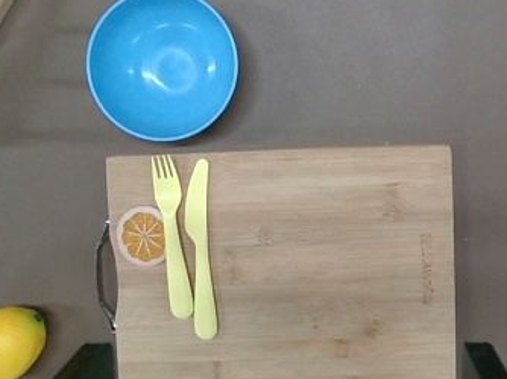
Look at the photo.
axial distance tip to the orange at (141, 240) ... 39.2 cm
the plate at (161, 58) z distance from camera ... 55.1 cm
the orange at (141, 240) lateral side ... left
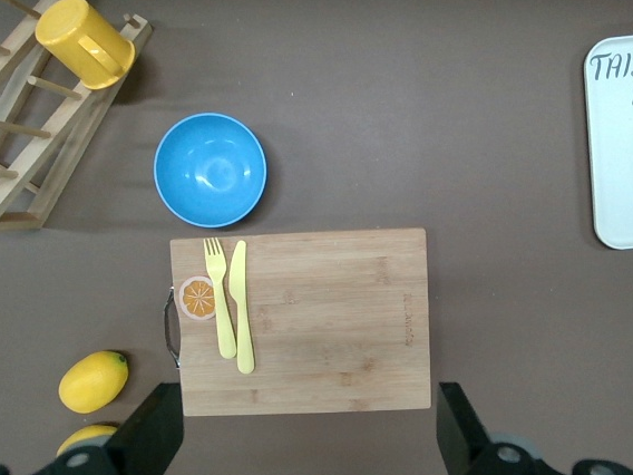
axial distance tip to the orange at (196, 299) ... 38.9 cm
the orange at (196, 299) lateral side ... left
